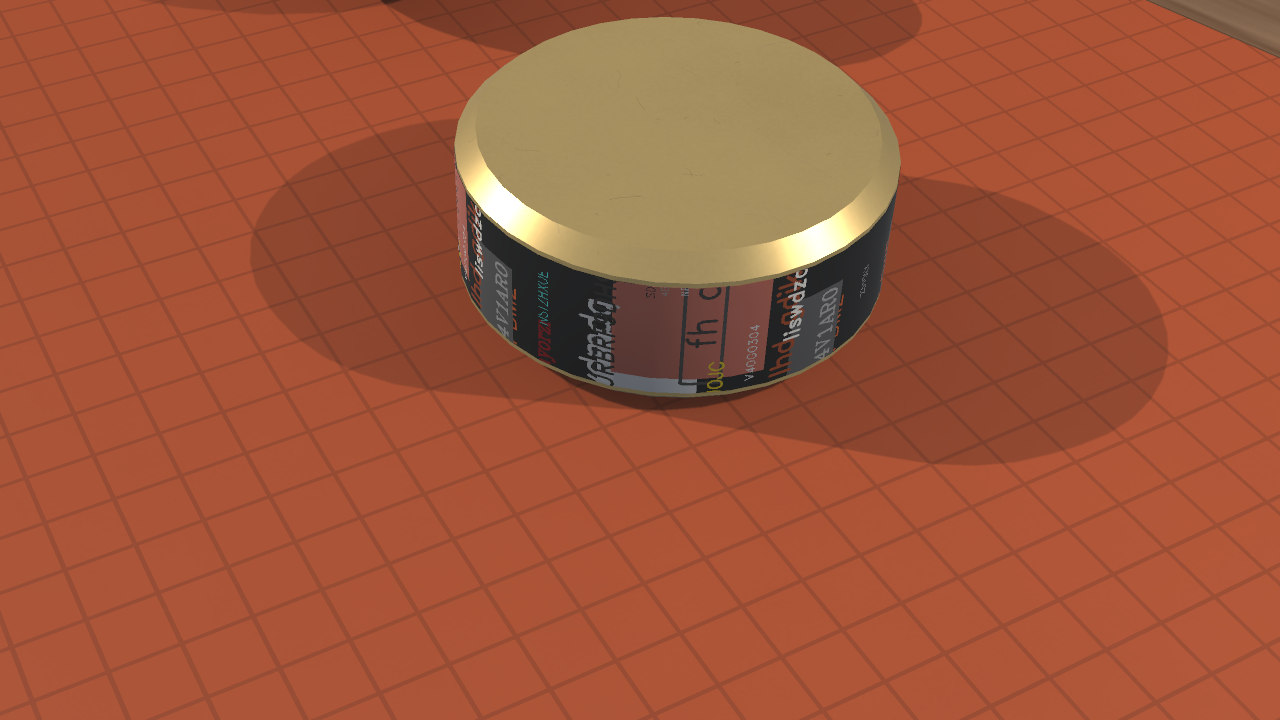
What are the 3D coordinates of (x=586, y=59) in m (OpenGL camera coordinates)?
(-0.011, 0.060, -0.346)

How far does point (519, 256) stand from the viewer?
312 millimetres

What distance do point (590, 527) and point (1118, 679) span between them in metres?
0.09

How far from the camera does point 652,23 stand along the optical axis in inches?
14.03

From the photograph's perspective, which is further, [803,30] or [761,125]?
[803,30]

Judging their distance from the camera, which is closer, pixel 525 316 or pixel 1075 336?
pixel 525 316

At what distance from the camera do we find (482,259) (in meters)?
0.32

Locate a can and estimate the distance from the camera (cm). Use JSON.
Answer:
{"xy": [674, 205], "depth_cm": 31.1}

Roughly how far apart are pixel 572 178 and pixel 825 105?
0.06m

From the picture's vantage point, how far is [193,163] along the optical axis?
0.37 metres

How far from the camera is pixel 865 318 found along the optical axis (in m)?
0.34

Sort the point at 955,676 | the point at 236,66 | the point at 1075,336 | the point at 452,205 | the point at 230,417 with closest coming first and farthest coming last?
the point at 955,676
the point at 230,417
the point at 1075,336
the point at 452,205
the point at 236,66

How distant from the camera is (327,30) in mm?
415

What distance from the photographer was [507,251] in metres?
0.31

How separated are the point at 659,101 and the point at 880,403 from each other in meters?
0.07

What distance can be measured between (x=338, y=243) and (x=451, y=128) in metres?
0.05

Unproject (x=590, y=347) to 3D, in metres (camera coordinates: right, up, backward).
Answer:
(-0.009, 0.002, -0.315)

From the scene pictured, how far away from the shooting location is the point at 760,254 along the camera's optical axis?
0.996ft
